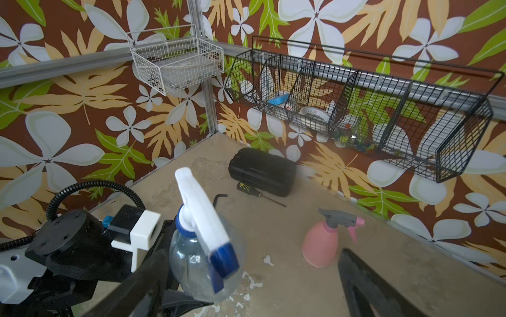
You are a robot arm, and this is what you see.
how much further forward from the fingertips to the pink bottle @ x=320, y=239
In mm, please.

246 millimeters

What is the lateral distance, with direction, from the gripper tips to the pink bottle @ x=320, y=239 (mm)?

right: 166 millimeters

